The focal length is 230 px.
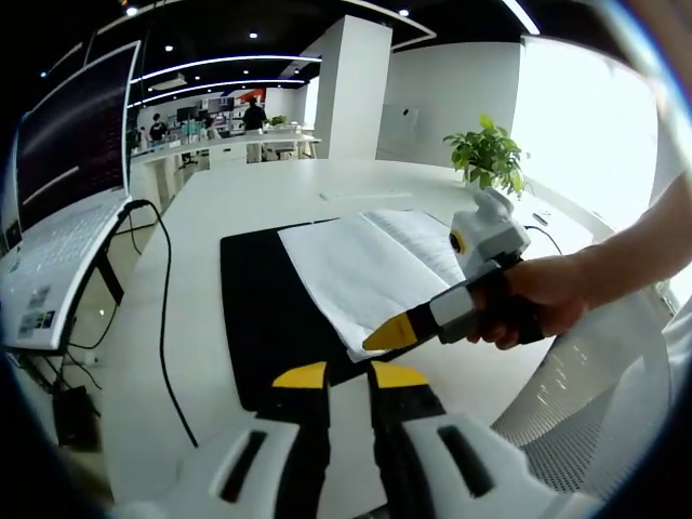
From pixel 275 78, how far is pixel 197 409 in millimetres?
7671

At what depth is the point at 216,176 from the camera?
2.465 feet

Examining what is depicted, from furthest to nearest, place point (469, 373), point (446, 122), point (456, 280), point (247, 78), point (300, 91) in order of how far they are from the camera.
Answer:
point (300, 91)
point (247, 78)
point (446, 122)
point (456, 280)
point (469, 373)

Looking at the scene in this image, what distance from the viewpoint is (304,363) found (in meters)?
0.206

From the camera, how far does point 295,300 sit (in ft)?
0.910

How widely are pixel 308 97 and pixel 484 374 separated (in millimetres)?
7206

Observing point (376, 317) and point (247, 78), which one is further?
point (247, 78)

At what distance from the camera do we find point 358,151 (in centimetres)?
293.7

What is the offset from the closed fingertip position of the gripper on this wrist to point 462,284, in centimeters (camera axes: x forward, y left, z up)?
(5.2, -8.8, 3.8)

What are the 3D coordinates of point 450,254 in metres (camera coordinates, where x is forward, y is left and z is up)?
(0.387, -0.184, 0.010)

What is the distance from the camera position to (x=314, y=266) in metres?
0.336

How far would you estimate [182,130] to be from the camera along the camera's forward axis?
3.550m

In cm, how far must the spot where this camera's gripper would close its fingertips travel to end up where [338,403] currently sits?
9.3

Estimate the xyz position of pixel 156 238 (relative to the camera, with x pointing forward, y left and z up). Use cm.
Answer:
(36.1, 41.9, 4.7)

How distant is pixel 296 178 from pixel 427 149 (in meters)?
2.765

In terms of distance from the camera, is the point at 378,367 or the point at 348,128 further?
the point at 348,128

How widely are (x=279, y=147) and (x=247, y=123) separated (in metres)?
0.913

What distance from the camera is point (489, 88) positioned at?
1749 mm

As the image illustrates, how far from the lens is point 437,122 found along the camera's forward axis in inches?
100.22

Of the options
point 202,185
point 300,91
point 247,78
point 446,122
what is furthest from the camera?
point 300,91

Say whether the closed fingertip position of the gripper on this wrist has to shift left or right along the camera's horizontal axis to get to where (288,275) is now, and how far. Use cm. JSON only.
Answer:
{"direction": "left", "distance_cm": 9.1}

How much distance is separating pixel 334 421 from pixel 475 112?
3.123 metres

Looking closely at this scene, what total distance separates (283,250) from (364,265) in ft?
0.447

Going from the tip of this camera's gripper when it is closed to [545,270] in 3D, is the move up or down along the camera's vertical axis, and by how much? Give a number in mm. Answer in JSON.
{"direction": "up", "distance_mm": 50}

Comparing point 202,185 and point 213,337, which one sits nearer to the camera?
point 213,337

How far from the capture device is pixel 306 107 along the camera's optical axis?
5464 mm

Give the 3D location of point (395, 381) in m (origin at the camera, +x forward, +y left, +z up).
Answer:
(0.088, -0.020, -0.053)
